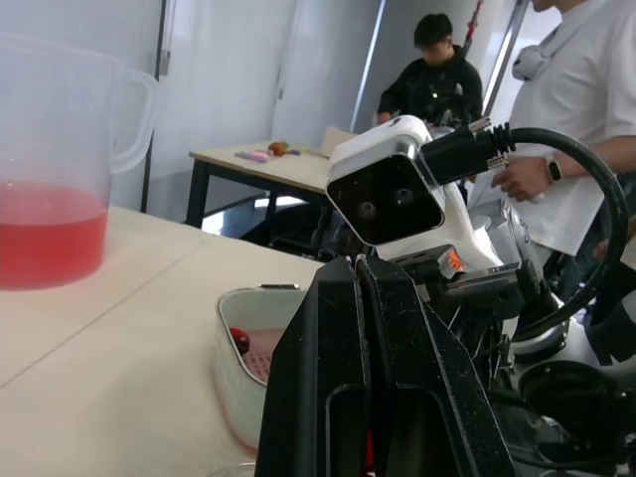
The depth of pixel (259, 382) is 0.273 meters.
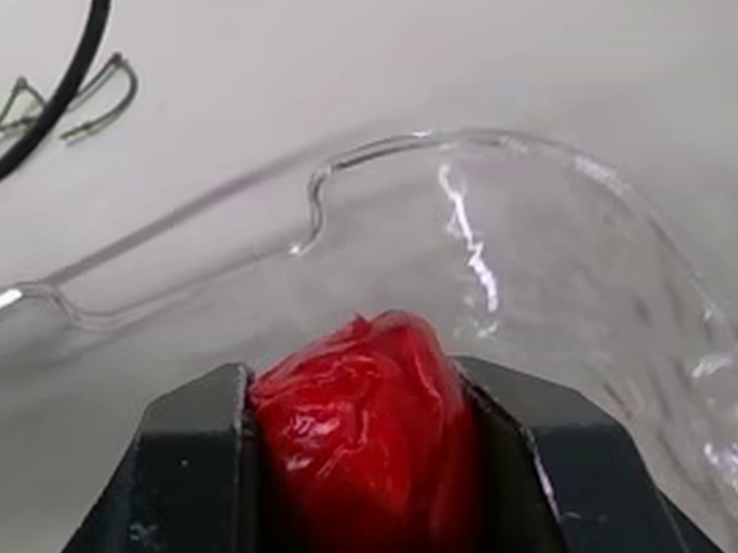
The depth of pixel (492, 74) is 0.328 meters.
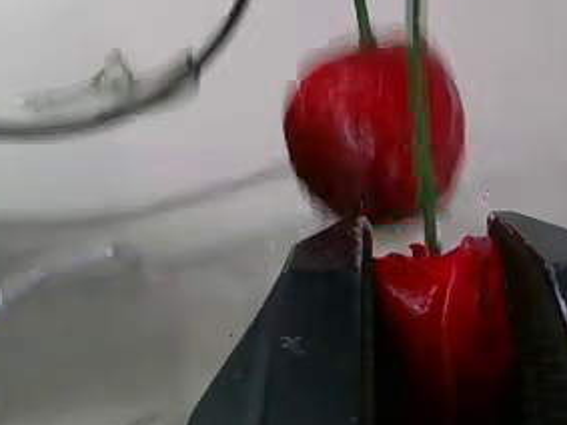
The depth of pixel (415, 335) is 0.080 meters.
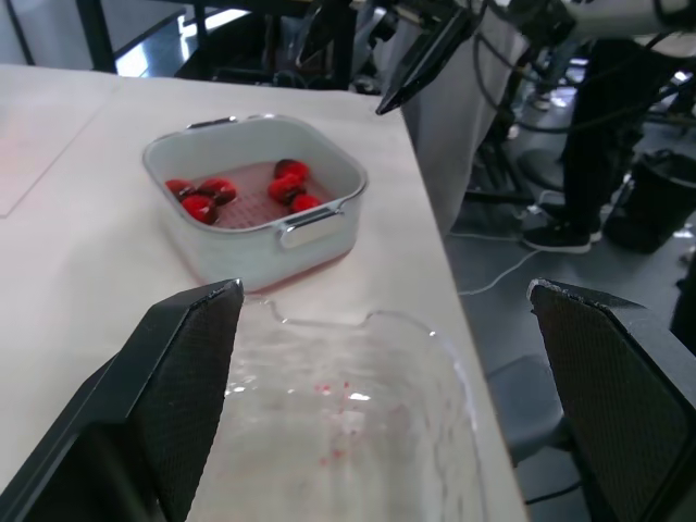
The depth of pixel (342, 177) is 0.399 meters.
